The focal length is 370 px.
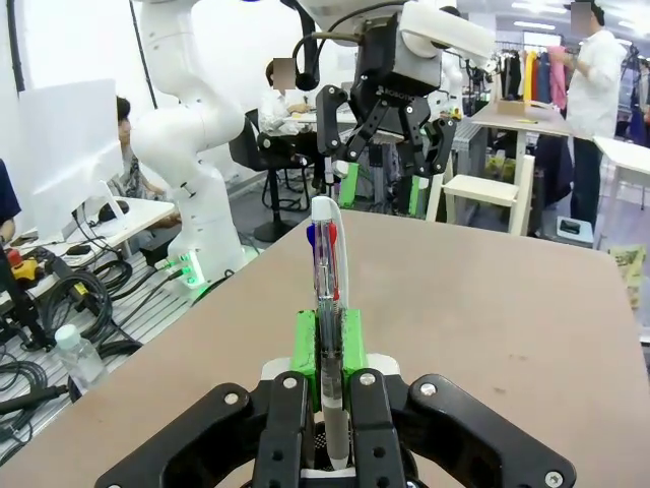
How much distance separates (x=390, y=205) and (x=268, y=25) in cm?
216.6

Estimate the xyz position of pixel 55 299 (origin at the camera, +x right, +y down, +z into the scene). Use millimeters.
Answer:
(-623, 106, 682)

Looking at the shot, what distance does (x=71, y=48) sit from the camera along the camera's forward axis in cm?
157.5

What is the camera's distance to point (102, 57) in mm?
1785

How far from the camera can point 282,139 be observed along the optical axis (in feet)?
7.425

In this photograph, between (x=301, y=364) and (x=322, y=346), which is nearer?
(x=301, y=364)

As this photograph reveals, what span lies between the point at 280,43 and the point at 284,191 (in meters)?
1.522

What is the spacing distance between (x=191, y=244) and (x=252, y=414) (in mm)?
699

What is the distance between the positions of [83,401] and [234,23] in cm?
316.0

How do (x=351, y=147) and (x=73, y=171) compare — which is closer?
(x=351, y=147)

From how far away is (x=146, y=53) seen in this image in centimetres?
57.2

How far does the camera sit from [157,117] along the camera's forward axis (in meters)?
0.600

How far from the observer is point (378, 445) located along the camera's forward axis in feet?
0.248

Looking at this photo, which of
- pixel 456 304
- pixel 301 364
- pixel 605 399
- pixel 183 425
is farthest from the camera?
pixel 456 304

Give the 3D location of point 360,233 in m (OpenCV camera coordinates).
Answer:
(0.060, -0.035, 0.653)

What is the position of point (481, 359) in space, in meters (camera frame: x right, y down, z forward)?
(0.167, 0.114, 0.361)

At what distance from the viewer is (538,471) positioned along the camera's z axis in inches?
2.40

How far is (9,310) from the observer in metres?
0.623

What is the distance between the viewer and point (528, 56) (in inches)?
108.09

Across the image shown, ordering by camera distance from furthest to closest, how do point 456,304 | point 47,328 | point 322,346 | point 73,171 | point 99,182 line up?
point 99,182 → point 73,171 → point 47,328 → point 456,304 → point 322,346

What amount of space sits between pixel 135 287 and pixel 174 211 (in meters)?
0.405

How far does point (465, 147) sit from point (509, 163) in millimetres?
1374

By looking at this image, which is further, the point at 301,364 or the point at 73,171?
the point at 73,171
